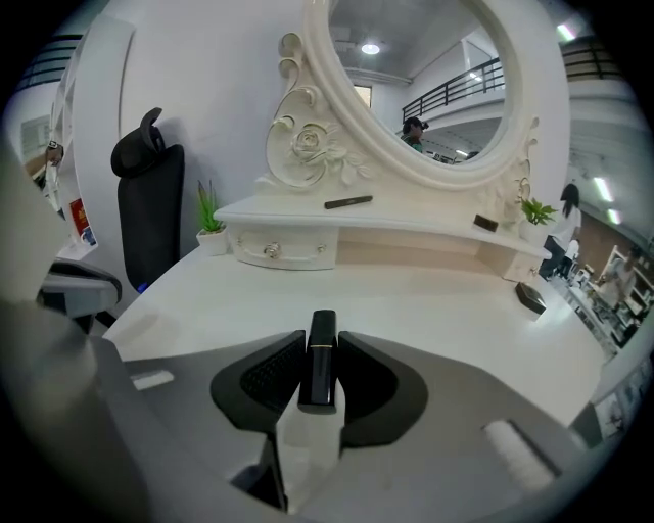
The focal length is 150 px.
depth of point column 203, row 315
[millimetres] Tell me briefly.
Point column 203, row 315 sits about 151 mm away.

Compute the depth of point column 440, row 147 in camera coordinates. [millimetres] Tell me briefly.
Point column 440, row 147 sits about 237 mm away.

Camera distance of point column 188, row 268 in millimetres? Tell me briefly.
Point column 188, row 268 sits about 222 mm away.

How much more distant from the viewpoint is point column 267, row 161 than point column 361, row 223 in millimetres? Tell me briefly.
Looks like 65 mm.

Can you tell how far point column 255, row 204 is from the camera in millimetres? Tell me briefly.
Point column 255, row 204 sits about 227 mm away.

